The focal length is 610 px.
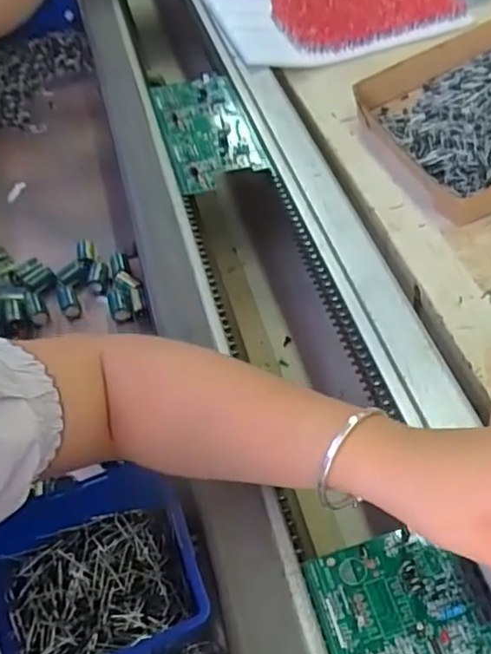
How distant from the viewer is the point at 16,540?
41.2cm

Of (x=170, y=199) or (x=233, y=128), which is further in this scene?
(x=233, y=128)

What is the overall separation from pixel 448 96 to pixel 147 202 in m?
0.343

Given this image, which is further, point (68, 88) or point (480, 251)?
point (68, 88)

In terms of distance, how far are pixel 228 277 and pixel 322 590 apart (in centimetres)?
43.9

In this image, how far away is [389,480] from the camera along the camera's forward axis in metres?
0.287

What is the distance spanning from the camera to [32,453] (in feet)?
1.015

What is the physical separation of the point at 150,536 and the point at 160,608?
0.048m

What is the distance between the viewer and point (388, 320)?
0.477 meters

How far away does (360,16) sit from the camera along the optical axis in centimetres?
91.3

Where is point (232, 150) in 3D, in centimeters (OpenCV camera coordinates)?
(-1.1, -19.0, 69.5)

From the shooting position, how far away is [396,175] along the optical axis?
0.619 meters

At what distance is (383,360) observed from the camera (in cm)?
45.5

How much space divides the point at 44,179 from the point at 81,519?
32.66 inches

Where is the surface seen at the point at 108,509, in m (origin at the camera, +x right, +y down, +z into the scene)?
(-0.090, 0.124, 0.417)

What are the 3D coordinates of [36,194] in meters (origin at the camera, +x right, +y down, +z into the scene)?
(-0.350, -0.222, 1.140)

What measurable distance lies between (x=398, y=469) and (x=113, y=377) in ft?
0.585

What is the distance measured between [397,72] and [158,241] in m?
0.356

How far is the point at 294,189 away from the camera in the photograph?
0.615 meters

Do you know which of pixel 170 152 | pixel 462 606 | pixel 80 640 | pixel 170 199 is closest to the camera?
pixel 462 606

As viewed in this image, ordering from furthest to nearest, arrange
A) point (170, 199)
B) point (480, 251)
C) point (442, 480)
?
point (170, 199) > point (480, 251) > point (442, 480)

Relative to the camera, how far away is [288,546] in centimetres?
36.3

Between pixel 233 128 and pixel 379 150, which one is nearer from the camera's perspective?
pixel 379 150
